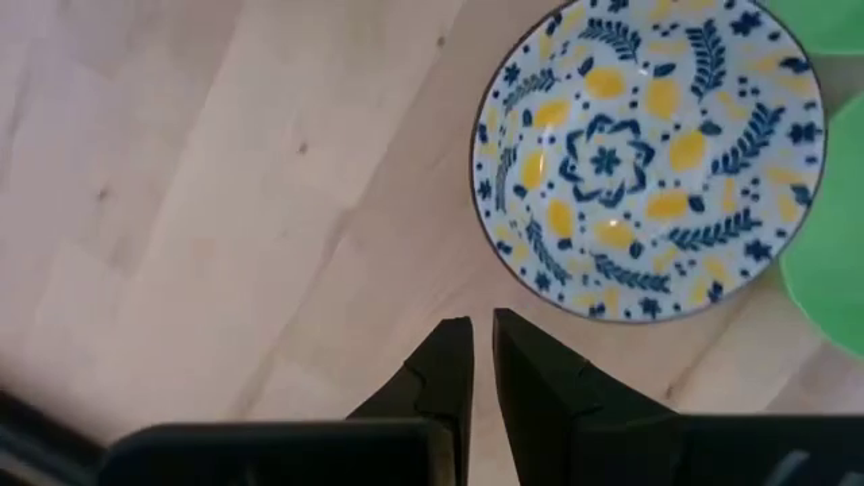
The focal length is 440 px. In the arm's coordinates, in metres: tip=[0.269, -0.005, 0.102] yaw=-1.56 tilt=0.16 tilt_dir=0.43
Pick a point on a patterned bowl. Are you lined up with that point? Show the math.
Patterned bowl: pixel (650, 142)
Spot straight below the gripper: (471, 236)
Offset right in the picture ~ 0.081 m
Offset up in the picture ~ 0.047 m
Picture right, in the arm's axes = (cos(yaw), sin(yaw)) = (cos(-1.56), sin(-1.56)) = (0.011, -1.000)
Picture up, in the arm's axes = (-sin(yaw), cos(yaw)) = (1.000, 0.011)
Move = offset right * picture right + offset up * picture up = 0.081 * (0.011, -1.000) + 0.047 * (1.000, 0.011) = (0.048, -0.080) m
Target = tip + move = (0.269, -0.005) + (0.048, -0.080) = (0.317, -0.085) m
Distance to move = sqrt(0.048**2 + (-0.080)**2) = 0.093 m
Lined up (within 0.02 m)? 0.093 >= 0.02, so no
